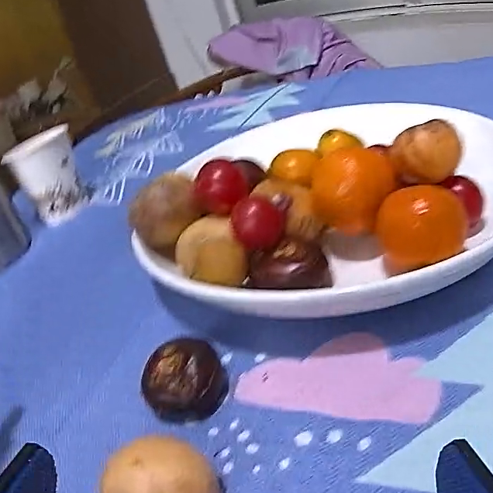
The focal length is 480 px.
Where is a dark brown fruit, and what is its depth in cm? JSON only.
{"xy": [182, 377], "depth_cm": 20.6}
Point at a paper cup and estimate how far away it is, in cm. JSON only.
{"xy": [44, 167], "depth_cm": 40.9}
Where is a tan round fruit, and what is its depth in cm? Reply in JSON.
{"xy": [156, 488], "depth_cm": 15.4}
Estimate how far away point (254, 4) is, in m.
1.349
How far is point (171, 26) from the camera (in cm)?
134.1
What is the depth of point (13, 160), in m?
0.400
